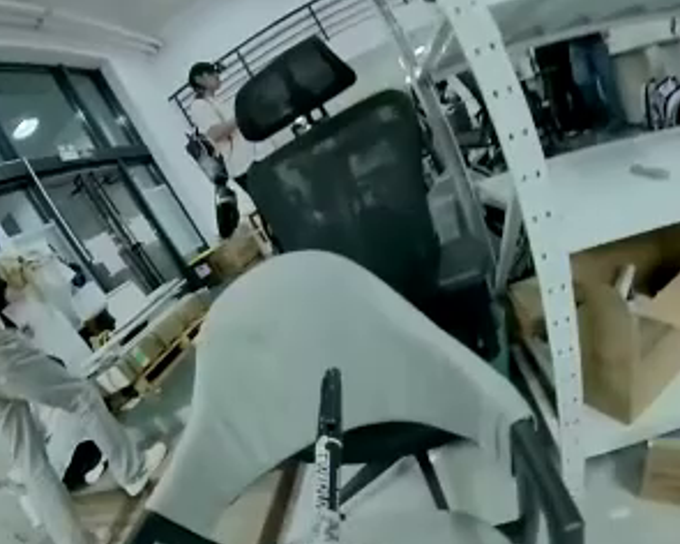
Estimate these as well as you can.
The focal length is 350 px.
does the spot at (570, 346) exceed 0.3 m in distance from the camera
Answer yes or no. Yes
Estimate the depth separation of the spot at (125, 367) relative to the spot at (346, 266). 1.48 m
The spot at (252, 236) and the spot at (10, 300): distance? 3.91 m
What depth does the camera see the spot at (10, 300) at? 2.10 m
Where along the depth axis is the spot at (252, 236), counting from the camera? 5.79 m
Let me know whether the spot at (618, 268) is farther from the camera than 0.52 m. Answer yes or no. Yes
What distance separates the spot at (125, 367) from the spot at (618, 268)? 2.38 m
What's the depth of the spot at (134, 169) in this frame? 5.19 m
